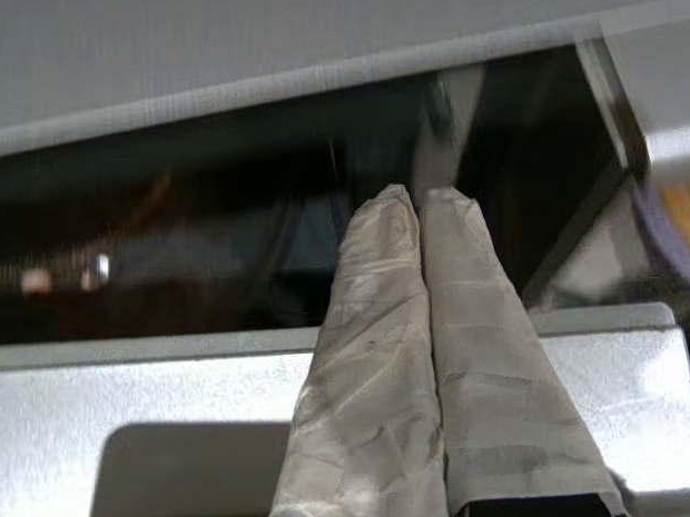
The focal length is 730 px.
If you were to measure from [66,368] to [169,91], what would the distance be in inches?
2.35

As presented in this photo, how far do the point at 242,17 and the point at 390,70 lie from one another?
31 mm

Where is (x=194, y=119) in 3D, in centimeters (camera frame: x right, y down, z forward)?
(-2.9, -2.6, 13.7)

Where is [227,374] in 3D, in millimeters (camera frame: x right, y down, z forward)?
(-25, 24, 151)

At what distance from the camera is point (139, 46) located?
138 mm

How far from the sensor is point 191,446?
0.148m

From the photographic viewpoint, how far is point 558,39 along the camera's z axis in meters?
0.141

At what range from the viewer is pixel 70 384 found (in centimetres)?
14.8

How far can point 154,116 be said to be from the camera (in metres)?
0.134

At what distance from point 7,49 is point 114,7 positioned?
0.070ft

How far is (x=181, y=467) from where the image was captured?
14.7cm

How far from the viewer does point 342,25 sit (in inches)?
5.52

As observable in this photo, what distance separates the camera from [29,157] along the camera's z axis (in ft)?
0.441

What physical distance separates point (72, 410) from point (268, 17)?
88 millimetres

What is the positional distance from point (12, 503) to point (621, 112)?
0.460 feet

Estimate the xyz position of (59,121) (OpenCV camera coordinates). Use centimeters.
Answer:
(-5.2, -2.5, 13.2)

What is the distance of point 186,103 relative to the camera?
134 millimetres

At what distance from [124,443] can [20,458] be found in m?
0.020
